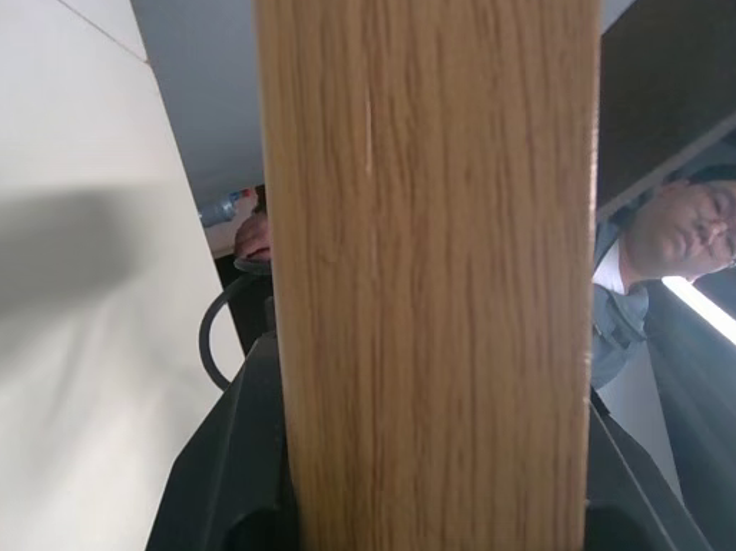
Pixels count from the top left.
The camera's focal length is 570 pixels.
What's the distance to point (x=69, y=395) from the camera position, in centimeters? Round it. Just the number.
25
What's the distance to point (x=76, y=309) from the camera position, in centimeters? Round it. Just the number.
27
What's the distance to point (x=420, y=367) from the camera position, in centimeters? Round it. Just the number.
5
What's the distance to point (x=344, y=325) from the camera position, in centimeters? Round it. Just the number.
5
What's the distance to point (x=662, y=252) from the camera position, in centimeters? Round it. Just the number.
92
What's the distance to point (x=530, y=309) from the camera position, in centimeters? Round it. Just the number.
5
